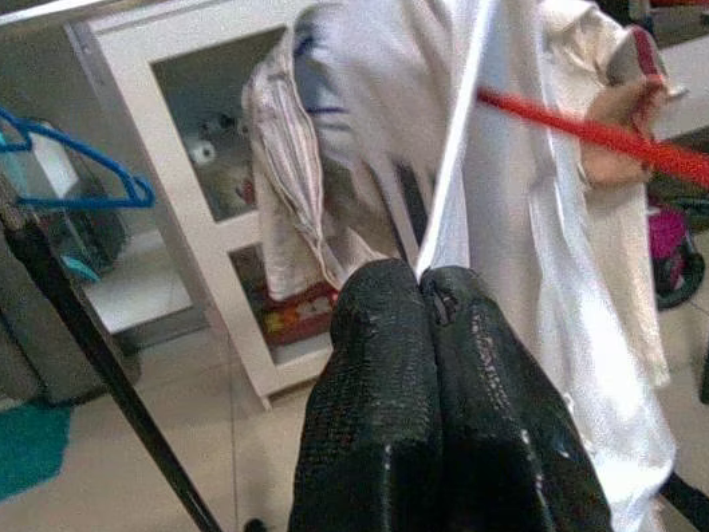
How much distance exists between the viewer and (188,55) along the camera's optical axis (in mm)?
895

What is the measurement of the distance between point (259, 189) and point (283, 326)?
66.9 centimetres

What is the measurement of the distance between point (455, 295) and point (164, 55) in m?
0.930

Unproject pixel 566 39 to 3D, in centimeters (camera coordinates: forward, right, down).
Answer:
(53.0, 21.4, -22.8)

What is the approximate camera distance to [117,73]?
876mm

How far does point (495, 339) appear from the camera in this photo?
0.069m

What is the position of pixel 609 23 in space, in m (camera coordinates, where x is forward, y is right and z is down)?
(0.511, 0.249, -0.237)

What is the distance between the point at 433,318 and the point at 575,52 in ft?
1.804

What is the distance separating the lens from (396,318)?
0.238 ft

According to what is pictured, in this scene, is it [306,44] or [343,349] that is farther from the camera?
[306,44]

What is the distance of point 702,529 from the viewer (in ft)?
2.689

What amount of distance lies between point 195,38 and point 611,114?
0.660 meters

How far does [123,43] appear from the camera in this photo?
857 millimetres

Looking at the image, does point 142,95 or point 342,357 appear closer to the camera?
point 342,357

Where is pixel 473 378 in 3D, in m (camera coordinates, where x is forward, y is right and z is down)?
(0.065, 0.014, 0.014)

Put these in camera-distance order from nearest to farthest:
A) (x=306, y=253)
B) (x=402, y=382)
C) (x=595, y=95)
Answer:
(x=402, y=382) < (x=595, y=95) < (x=306, y=253)

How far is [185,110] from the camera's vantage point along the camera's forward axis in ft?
3.103

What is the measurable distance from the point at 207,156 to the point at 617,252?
725 mm

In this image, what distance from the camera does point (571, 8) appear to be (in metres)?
0.514

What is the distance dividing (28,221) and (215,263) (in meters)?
0.554

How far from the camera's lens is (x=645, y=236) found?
0.614 m

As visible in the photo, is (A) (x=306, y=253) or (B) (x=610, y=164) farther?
(A) (x=306, y=253)

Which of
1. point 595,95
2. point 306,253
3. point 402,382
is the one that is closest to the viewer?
point 402,382
